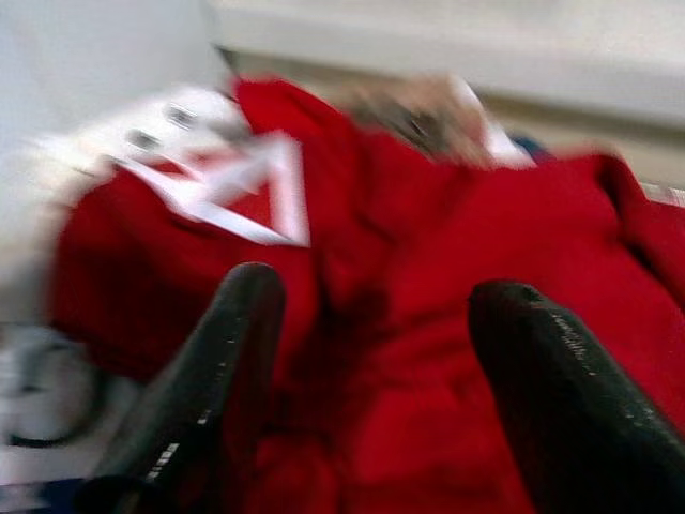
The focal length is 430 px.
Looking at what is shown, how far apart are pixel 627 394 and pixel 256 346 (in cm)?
5.7

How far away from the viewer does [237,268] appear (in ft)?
0.31

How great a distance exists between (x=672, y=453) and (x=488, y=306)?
43 millimetres

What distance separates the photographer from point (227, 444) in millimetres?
61

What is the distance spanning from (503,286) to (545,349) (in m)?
0.03

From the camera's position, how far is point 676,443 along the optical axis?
2.15 inches

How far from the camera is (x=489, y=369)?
0.301 ft

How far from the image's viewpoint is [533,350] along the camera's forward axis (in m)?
0.07

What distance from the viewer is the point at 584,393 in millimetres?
61

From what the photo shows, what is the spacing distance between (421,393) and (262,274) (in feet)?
0.23

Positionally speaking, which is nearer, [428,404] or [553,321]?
[553,321]

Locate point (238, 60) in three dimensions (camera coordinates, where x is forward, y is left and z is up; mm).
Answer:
(343, 82, 151)

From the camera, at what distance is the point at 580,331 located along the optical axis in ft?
0.24

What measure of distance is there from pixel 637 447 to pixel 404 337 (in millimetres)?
87

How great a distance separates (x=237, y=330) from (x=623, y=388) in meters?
0.06

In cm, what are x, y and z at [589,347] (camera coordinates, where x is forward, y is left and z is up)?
(6.8, -3.9, -1.5)

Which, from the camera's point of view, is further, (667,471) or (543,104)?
(543,104)

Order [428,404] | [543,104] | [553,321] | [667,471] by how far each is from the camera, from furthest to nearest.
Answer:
[543,104] → [428,404] → [553,321] → [667,471]

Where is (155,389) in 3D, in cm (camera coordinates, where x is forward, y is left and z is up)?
(6.1, 2.6, -2.0)

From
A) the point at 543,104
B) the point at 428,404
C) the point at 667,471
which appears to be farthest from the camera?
the point at 543,104

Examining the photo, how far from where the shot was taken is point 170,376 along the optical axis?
0.204 ft

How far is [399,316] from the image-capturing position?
0.477 feet
